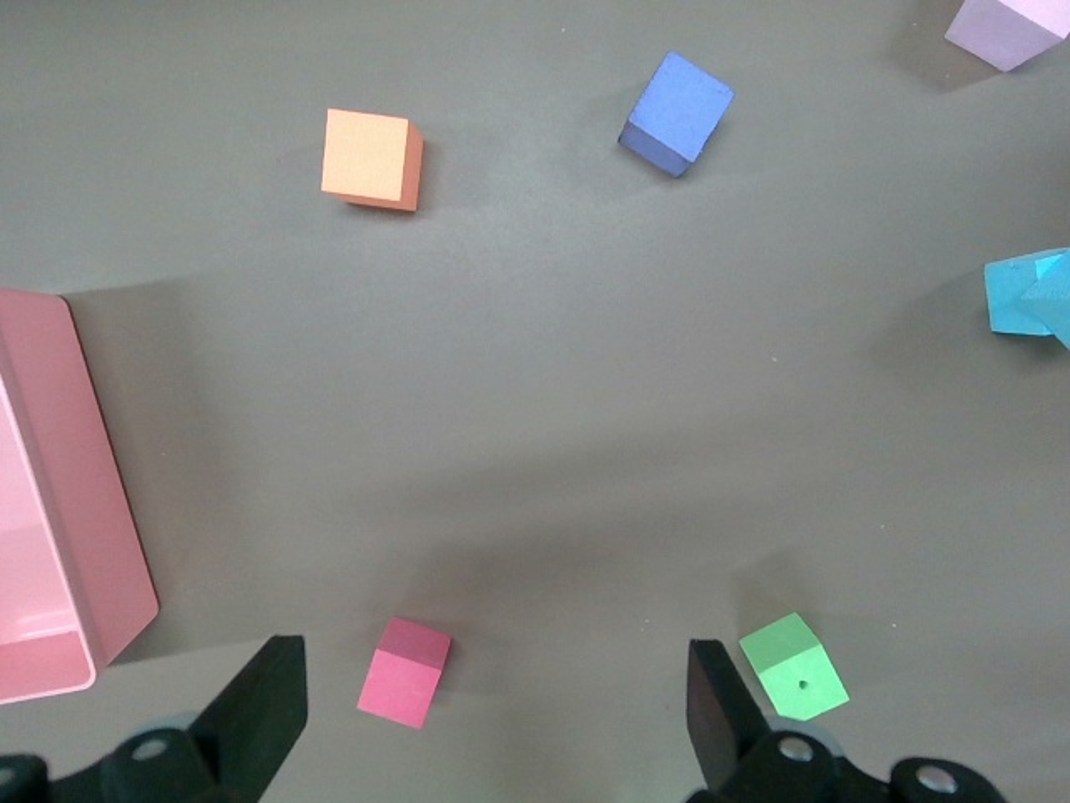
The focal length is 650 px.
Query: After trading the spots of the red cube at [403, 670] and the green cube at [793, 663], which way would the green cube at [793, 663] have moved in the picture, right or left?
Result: left
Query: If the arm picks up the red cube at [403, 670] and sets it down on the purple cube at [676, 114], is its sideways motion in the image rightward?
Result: yes
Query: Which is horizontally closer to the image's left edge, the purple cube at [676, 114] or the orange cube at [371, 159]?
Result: the orange cube
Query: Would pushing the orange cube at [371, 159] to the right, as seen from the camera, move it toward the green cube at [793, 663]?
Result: yes
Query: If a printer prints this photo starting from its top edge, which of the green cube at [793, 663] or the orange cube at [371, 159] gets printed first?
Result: the orange cube
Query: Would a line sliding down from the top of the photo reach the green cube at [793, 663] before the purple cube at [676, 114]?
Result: no
